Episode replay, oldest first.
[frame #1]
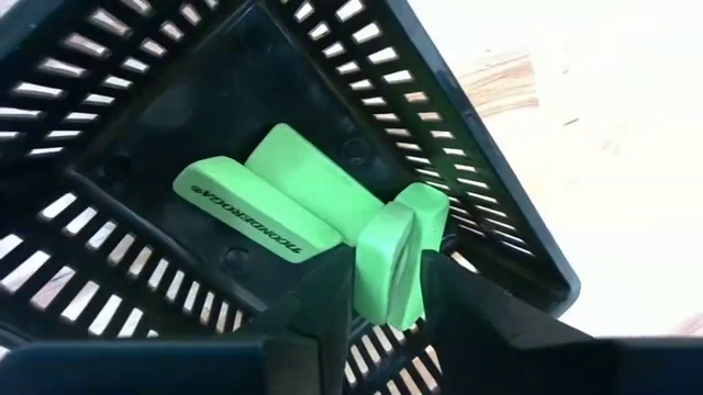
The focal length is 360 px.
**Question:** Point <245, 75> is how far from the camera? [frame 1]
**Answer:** 11.7 cm

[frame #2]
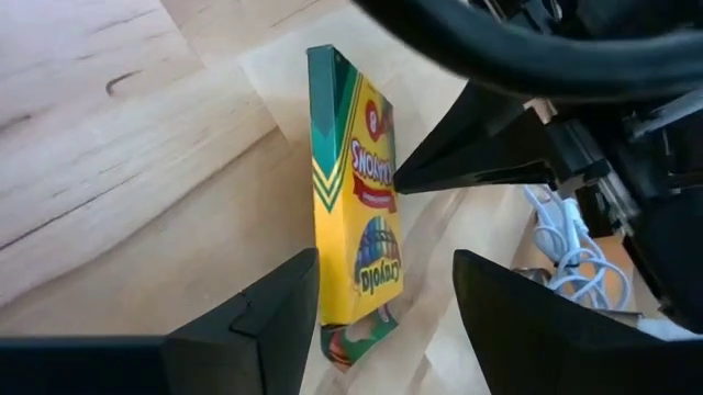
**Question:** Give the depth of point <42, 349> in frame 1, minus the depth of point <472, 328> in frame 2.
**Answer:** -5.7 cm

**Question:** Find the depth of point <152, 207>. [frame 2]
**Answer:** 11.1 cm

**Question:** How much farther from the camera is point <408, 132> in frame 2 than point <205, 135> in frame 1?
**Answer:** 8.8 cm

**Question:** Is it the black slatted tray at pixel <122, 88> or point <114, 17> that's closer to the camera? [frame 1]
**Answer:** point <114, 17>

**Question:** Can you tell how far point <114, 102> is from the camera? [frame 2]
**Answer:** 10.7 cm

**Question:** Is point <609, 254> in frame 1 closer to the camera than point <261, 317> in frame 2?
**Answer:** no

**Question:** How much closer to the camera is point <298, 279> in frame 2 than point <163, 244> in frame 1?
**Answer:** 4.2 cm

